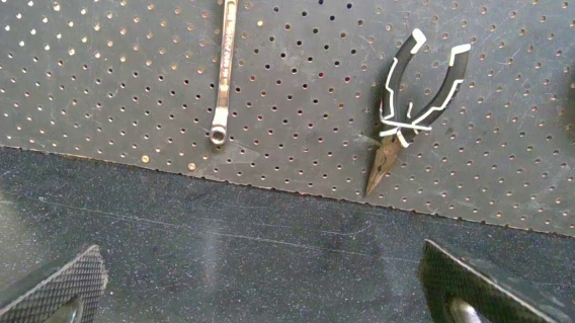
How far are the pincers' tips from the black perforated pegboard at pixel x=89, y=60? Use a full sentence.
Right now, the black perforated pegboard at pixel x=89, y=60 is 30.7 cm from the gripper tips.
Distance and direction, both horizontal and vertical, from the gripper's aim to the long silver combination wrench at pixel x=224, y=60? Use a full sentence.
Before approaching the long silver combination wrench at pixel x=224, y=60, the arm must first move 4.4 cm left and 0.4 cm up.
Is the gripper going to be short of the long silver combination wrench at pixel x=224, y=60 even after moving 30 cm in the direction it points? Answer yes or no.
No
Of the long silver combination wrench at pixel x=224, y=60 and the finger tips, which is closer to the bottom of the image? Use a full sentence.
The finger tips are nearer the bottom of the image than the long silver combination wrench at pixel x=224, y=60.
